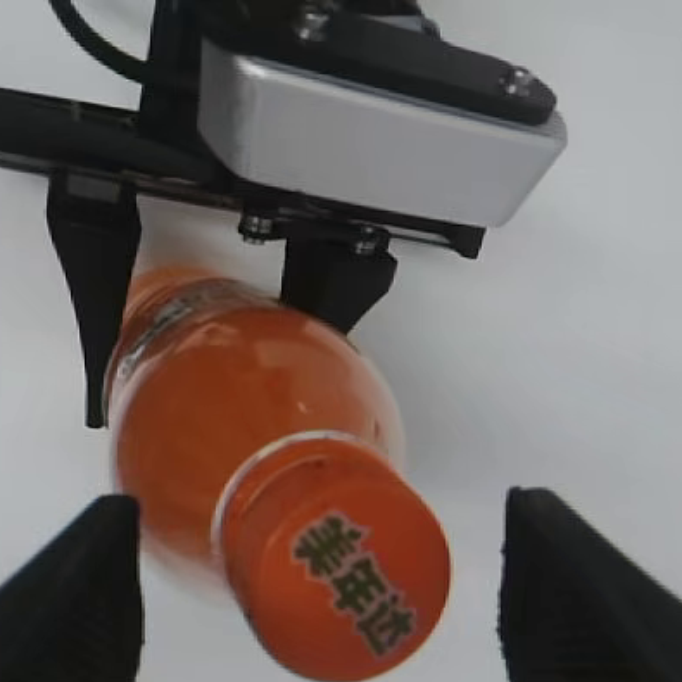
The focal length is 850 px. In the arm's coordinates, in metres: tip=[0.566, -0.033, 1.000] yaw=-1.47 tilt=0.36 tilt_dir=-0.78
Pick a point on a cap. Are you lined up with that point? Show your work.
Cap: pixel (342, 579)
Spot straight below the gripper: (329, 559)
Offset right in the image ≈ 0.000 m
Offset up in the image ≈ 0.000 m
Image right, in the arm's axes = (cos(yaw), sin(yaw)) = (cos(-1.47), sin(-1.47)) = (0.101, -0.995)
Image up, in the arm's axes = (-sin(yaw), cos(yaw)) = (0.995, 0.101)
Move = offset right × image right + offset up × image up = 0.000 × (0.101, -0.995) + 0.000 × (0.995, 0.101) = (0.000, 0.000) m
Target = tip + move = (0.566, -0.033) + (0.000, 0.000) = (0.566, -0.033) m
Distance to move = √(0.000² + 0.000²) = 0.000 m
Lined up (within 0.02 m)? 0.000 < 0.02, so yes
